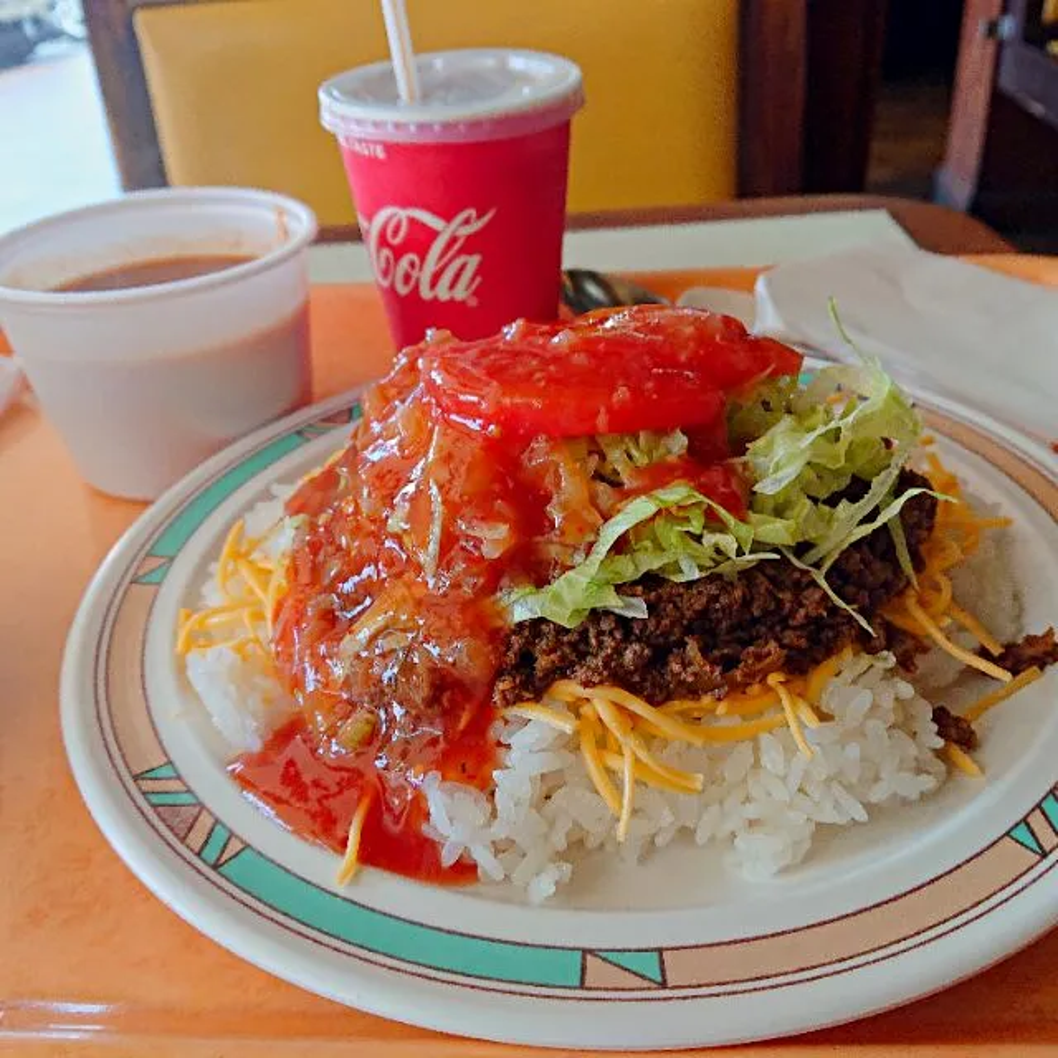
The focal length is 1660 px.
Q1. Looking at the picture, what's the actual width of the coca-cola paper cup seen at (462, 185)? Round it.
A1. 3 inches.

Q2. What is the maximum extent of the sliced tomato? Round it.
A2. 3 inches.

Q3. What's the overall length of the food on plate? Round it.
A3. 7 inches.

Q4. In this picture, how far from the camera is the food on plate? Round it.
A4. 14 inches.

Q5. For this image, determine the depth of the ground beef taco meat. Round it.
A5. 14 inches.

